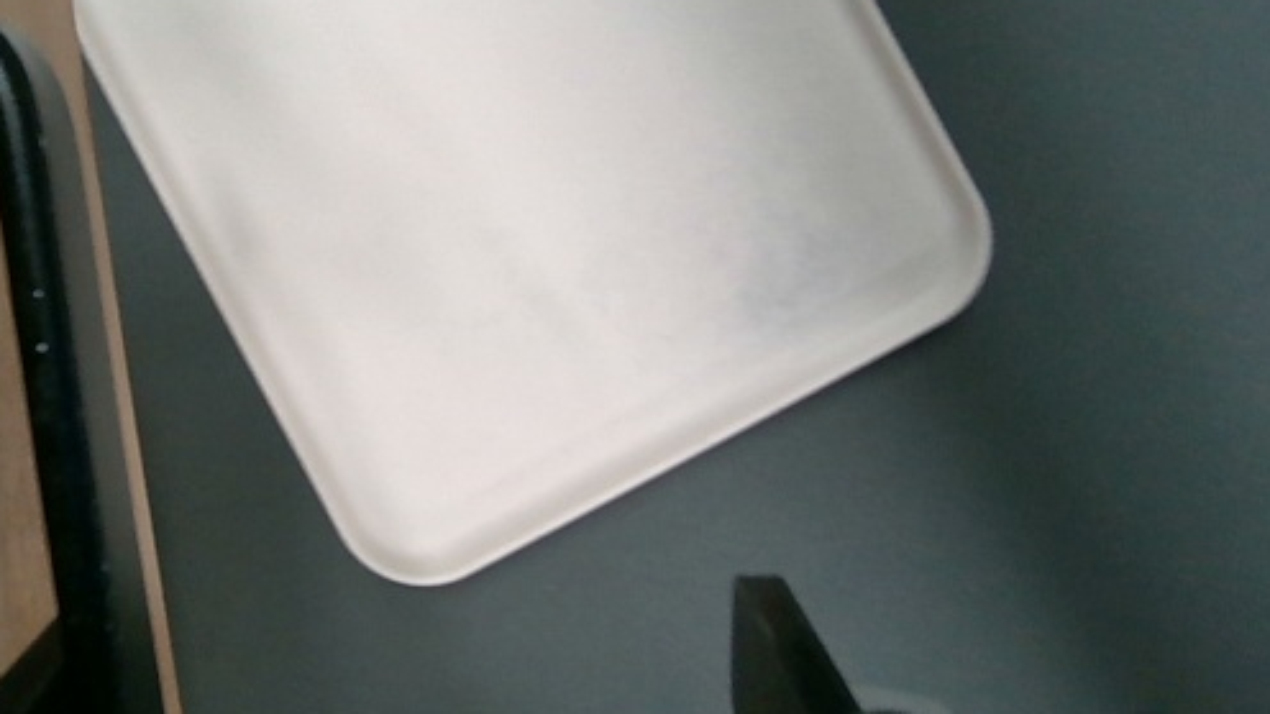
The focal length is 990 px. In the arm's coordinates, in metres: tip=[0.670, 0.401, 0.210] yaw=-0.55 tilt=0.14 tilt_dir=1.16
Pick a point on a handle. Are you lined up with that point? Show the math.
Handle: pixel (32, 280)
Where the gripper would land: (483, 397)
Offset right in the picture ≈ -0.043 m
Offset up in the picture ≈ 0.051 m
Picture right, in the arm's axes = (cos(yaw), sin(yaw)) = (cos(-0.55), sin(-0.55)) = (0.853, -0.523)
Picture up, in the arm's axes = (-sin(yaw), cos(yaw)) = (0.523, 0.853)
Move = offset right * picture right + offset up * picture up = -0.043 * (0.853, -0.523) + 0.051 * (0.523, 0.853) = (-0.010, 0.066) m
Goal = tip + move = (0.670, 0.401) + (-0.010, 0.066) = (0.660, 0.467) m
Length of the move = sqrt((-0.010)^2 + 0.066^2) = 0.067 m
Lined up (within 0.02 m)? 0.067 >= 0.02, so no
